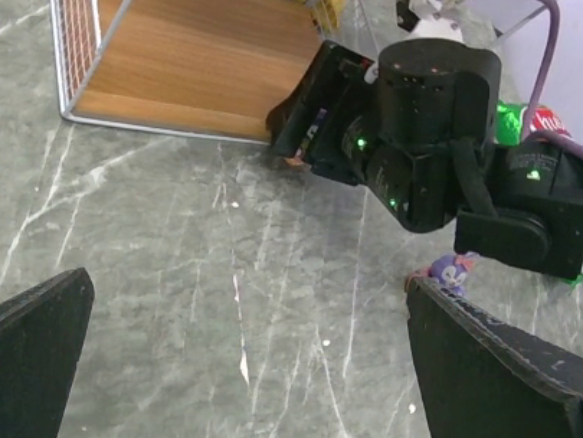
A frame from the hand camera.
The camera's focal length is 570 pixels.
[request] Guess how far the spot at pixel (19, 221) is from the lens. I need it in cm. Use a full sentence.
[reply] The distance from the camera to the spot at pixel (19, 221) is 37.2 centimetres.
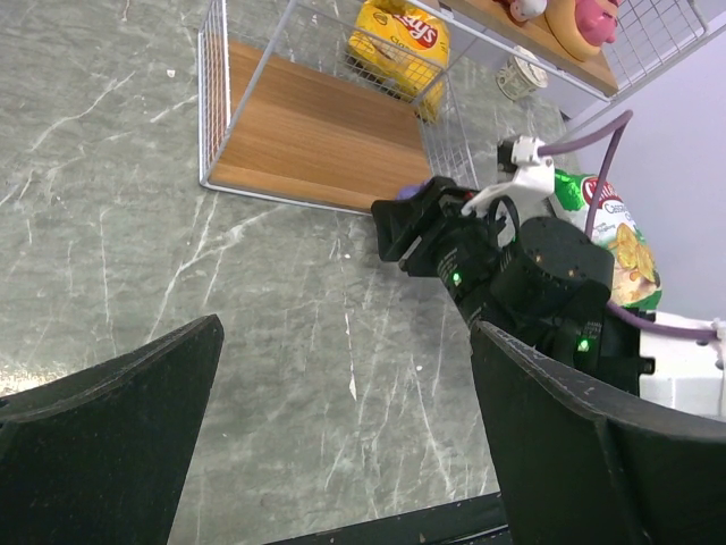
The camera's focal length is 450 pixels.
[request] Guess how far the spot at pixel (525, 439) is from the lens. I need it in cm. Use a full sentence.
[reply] The distance from the camera to the spot at pixel (525, 439) is 9.7 centimetres.
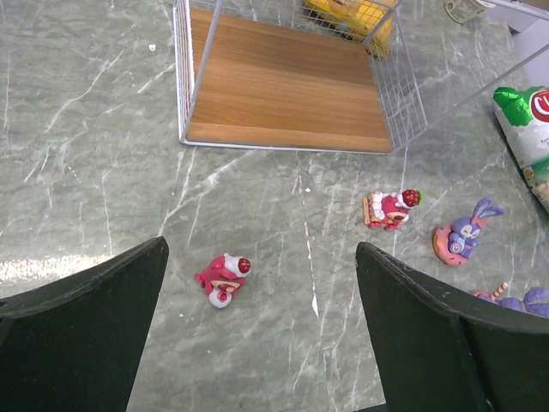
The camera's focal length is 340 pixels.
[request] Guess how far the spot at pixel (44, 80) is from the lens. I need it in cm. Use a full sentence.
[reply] The distance from the camera to the spot at pixel (44, 80) is 34.6 centimetres.
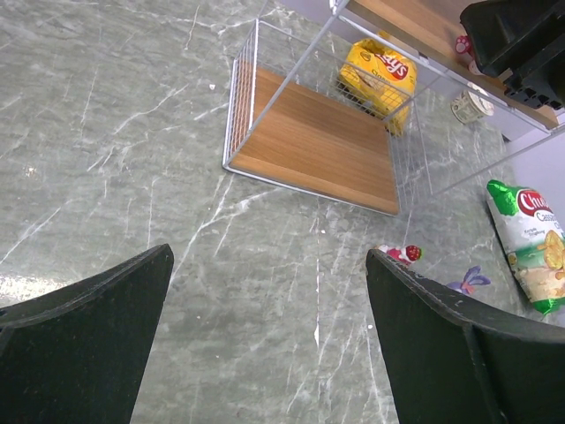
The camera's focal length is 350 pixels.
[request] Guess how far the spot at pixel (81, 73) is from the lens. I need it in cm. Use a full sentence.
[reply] The distance from the camera to the spot at pixel (81, 73) is 39.9 centimetres.
